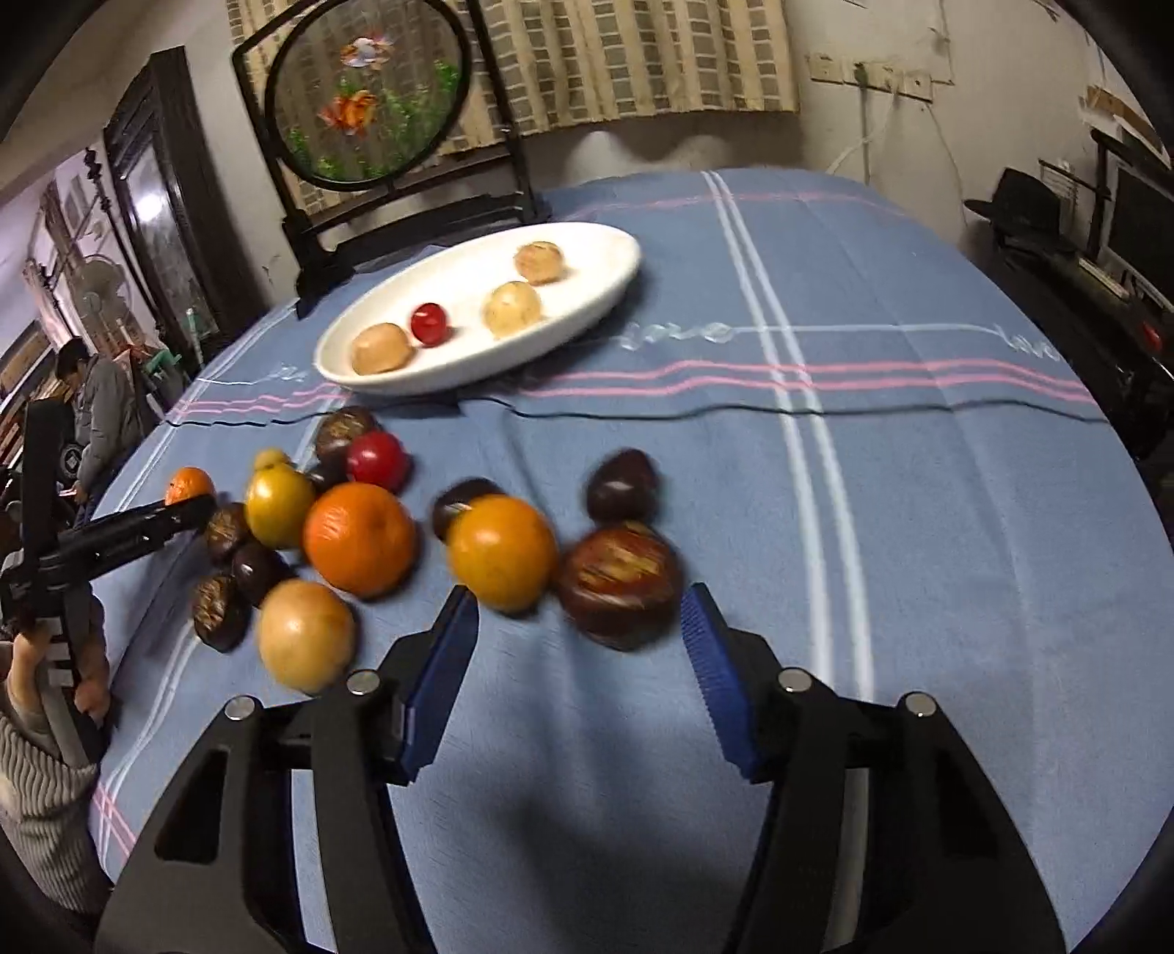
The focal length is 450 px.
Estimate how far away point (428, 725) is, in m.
0.070
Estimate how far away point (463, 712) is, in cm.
13.1
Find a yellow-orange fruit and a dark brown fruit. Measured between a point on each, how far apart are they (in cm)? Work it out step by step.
Yellow-orange fruit: pixel (503, 550), depth ≈ 13.6 cm
Dark brown fruit: pixel (619, 588), depth ≈ 13.2 cm
Gap in the image plane ≈ 3.7 cm
Depth gap = 13.6 - 13.2 = 0.4 cm
Distance = √(gap in the image plane² + depth gap²) = √(3.7² + 0.4²) = 3.7 cm
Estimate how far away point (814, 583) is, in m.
0.133
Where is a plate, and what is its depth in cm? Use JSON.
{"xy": [588, 249], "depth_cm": 33.7}
